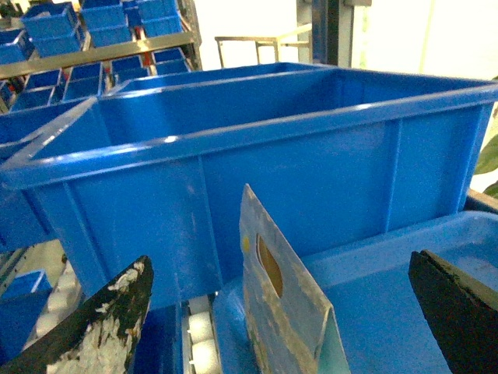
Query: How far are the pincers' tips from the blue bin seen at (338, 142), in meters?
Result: About 0.204 meters straight-line.
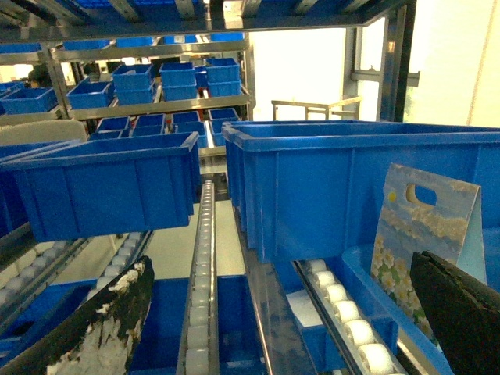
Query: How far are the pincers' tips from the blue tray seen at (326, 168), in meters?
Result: About 0.316 meters straight-line.
